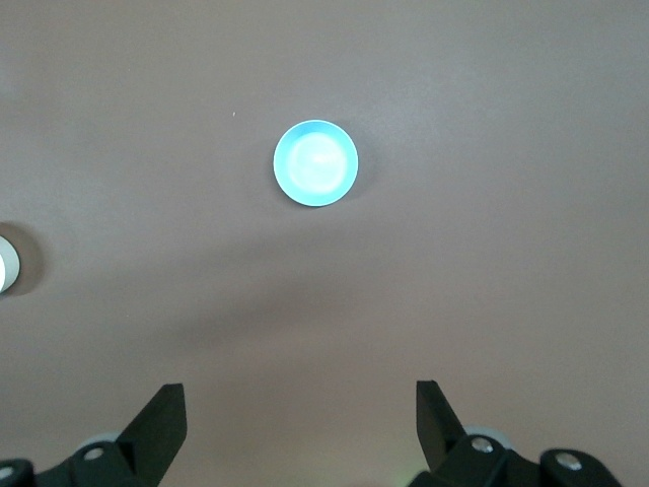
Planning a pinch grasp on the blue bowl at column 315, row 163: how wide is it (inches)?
4.9 inches.

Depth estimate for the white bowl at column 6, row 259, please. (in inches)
23.9 inches.

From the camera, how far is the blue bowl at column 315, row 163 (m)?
0.594 meters.

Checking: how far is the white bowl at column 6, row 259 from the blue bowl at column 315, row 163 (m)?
0.505 meters.

